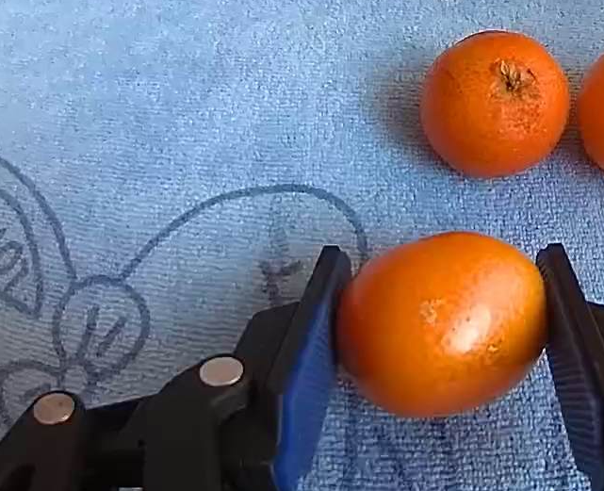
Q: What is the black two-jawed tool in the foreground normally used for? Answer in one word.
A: Gripping
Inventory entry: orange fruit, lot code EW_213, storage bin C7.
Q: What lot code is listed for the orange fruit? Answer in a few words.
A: Lot code EW_213
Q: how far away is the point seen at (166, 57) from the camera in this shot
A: 7.3 inches
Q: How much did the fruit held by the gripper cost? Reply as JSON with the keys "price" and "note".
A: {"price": null, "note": "The photo doesn't show what the fruit cost, so I can't tell."}
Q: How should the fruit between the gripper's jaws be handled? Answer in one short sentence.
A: Hold it gently but firmly so it doesn't slip or get bruised.
